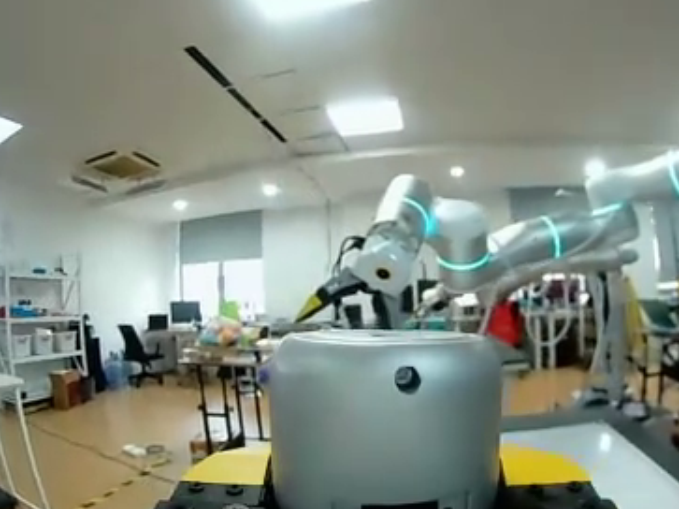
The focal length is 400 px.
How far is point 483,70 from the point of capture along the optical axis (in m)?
2.57

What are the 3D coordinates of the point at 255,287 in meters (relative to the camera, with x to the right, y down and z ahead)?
(-1.120, 0.423, 5.162)

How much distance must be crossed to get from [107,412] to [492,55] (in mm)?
4612

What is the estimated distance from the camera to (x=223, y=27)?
1996 mm

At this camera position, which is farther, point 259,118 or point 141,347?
point 141,347

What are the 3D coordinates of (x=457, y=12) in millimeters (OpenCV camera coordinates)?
(641, -1451, 1953)

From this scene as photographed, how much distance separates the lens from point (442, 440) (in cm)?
6.7

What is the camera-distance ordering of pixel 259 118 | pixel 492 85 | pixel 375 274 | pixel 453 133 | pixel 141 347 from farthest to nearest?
pixel 141 347
pixel 453 133
pixel 259 118
pixel 492 85
pixel 375 274

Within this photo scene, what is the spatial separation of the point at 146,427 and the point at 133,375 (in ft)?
6.92

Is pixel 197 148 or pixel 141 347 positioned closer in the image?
pixel 197 148

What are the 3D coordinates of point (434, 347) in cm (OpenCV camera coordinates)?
(1.8, 1.8, 7.3)

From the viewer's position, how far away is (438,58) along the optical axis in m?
2.47

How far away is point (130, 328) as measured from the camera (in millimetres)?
4746

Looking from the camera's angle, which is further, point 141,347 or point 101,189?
point 141,347

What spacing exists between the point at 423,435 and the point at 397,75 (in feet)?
9.89

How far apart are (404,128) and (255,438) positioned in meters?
3.02

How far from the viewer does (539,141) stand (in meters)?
3.73

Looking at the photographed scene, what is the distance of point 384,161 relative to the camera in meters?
4.29

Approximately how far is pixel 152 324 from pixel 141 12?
14.643ft

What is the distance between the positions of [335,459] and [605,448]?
65.8cm

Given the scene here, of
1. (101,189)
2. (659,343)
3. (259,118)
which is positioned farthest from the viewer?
(101,189)

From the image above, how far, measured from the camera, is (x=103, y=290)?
4.64m

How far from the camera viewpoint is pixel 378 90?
9.643 feet
